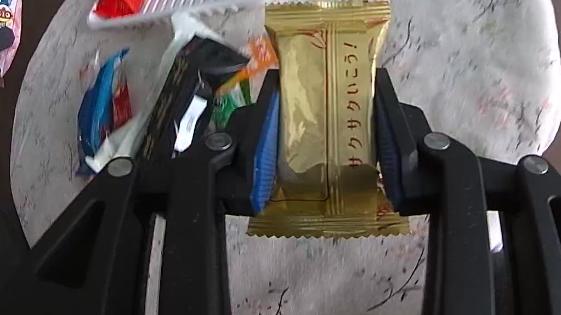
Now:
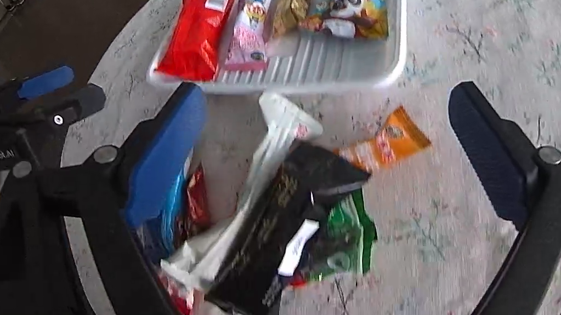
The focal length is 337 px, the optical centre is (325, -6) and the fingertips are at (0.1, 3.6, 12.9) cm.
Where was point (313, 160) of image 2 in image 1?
[202, 45]
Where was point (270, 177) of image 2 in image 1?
[170, 67]
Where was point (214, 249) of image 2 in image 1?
[127, 136]
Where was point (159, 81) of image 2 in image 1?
[96, 20]
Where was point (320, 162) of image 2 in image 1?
[207, 47]
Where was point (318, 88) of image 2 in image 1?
[215, 4]
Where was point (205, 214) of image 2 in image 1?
[126, 117]
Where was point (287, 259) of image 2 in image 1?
[182, 135]
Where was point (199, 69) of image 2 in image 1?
[129, 8]
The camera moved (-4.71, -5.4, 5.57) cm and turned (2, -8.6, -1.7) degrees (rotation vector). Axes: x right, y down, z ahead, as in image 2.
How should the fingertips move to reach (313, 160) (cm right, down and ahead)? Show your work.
Same point in image 1: (202, 45)
Lens distortion: too large to triangulate
Depth by eye: about 18.4 cm
Right of the camera: about -0.7 cm
Down from the camera: about 9.9 cm
From the fingertips = (right, down, depth) - fingertips = (-0.7, 9.9, 18.4) - (0.1, 3.6, 12.9) = (-0.8, 6.3, 5.5) cm
Between the fingers? no
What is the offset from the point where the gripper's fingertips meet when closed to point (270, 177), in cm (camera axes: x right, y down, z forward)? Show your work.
Same point in image 1: (170, 67)
Lens distortion: too large to triangulate
Depth by eye: about 19.5 cm
Right of the camera: about -3.6 cm
Down from the camera: about 12.0 cm
From the fingertips = (right, down, depth) - fingertips = (-3.6, 12.0, 19.5) - (0.1, 3.6, 12.9) = (-3.7, 8.4, 6.6) cm
Between the fingers? no
